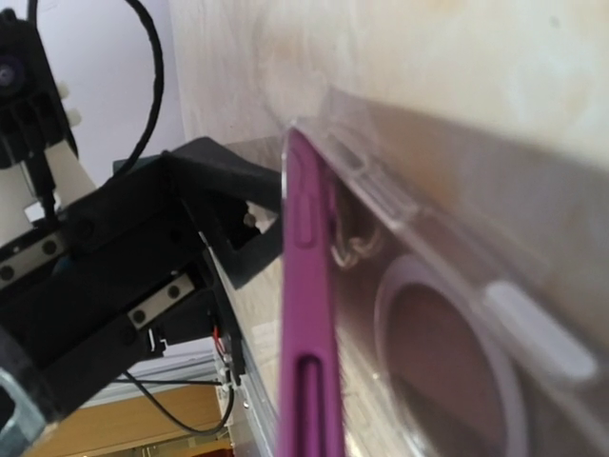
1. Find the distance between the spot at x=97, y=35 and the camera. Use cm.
About 56.4 cm.
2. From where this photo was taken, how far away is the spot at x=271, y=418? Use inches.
Roughly 13.5 in from the viewpoint.
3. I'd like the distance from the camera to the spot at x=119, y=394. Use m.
0.761 m or so.
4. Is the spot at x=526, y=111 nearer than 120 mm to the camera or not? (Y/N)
Y
